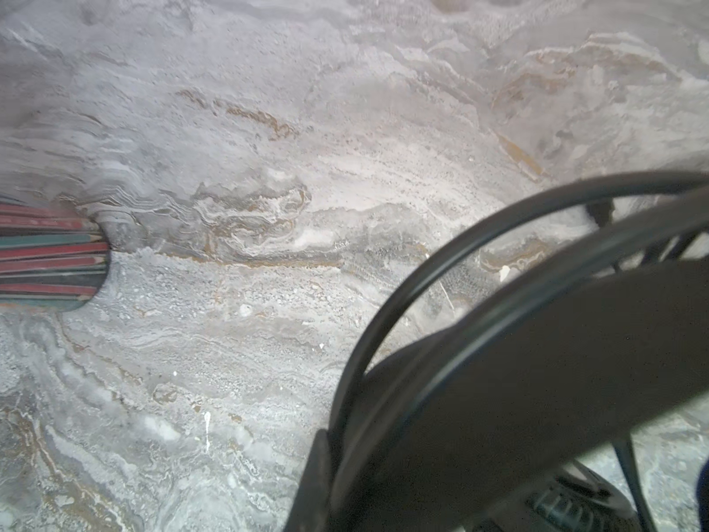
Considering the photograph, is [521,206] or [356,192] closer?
[521,206]

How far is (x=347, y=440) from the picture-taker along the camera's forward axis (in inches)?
3.08

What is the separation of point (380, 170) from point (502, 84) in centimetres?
12.8

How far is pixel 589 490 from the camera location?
0.16m

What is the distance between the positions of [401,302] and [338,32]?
29.4 centimetres

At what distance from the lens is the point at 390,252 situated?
0.25 meters

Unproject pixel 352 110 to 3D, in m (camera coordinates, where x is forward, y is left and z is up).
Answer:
(0.271, 0.002, 0.130)

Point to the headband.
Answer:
(566,351)

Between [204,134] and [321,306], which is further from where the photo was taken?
[204,134]

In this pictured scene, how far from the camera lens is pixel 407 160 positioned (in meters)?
0.26

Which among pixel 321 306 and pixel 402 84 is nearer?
pixel 321 306

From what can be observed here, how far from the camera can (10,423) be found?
0.23m

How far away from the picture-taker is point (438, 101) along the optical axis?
27.2 centimetres

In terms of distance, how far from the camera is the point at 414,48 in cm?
27.9

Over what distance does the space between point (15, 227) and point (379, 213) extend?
258mm

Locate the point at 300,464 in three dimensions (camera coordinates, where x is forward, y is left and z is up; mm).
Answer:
(230, 43, -147)

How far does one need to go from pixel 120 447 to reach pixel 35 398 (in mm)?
88

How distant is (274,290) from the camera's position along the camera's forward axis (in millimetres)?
249
